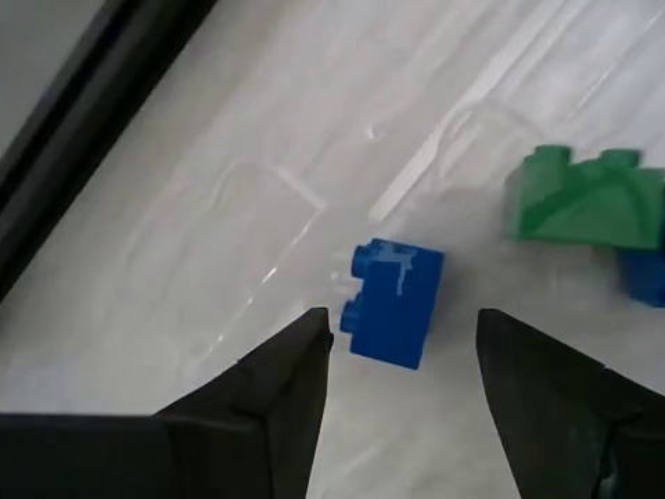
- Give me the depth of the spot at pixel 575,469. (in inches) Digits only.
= 2.5
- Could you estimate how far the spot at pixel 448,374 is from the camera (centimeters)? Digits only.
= 14.7
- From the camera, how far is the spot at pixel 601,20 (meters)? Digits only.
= 0.130
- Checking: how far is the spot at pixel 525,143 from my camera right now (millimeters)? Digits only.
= 137
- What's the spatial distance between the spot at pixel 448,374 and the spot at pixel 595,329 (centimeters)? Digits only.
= 4.8
